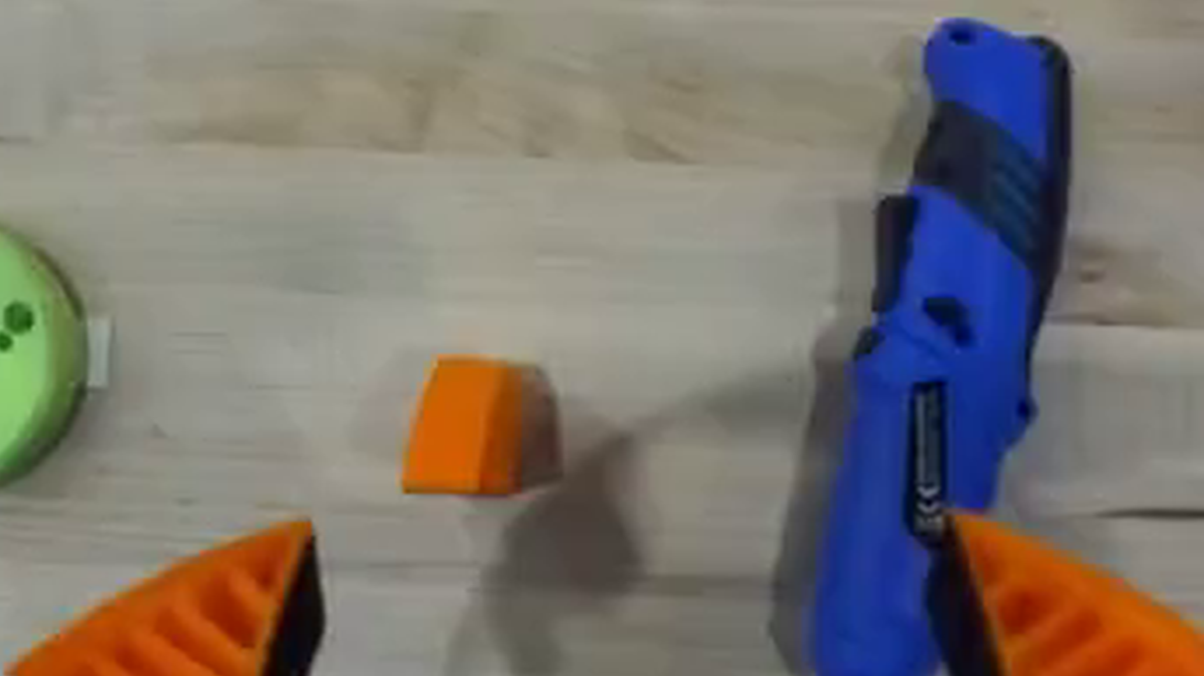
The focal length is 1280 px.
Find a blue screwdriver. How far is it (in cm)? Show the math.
Location: (978, 222)
Endpoints: (851, 388), (1030, 419)
Size in pixels = sqrt((1030 - 851)^2 + (419 - 388)^2) = 182 px
True size ≈ 5.4 cm
Depth = focal length * true size / size in pixels = 1280 * 5.4 / 182 = 38.0 cm
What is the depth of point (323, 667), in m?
0.411
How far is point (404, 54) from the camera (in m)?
0.413
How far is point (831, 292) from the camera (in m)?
0.407
